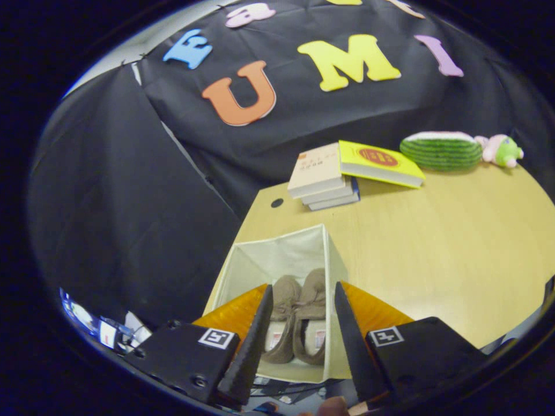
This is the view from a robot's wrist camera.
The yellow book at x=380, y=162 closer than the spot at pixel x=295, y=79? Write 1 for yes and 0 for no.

1

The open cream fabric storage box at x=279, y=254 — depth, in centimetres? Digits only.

35.3

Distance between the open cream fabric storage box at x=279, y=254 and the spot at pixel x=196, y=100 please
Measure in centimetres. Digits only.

90.1

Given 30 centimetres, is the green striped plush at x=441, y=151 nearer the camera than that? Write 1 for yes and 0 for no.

0

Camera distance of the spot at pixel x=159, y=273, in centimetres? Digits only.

73.6

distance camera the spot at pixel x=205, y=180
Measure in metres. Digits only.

1.028

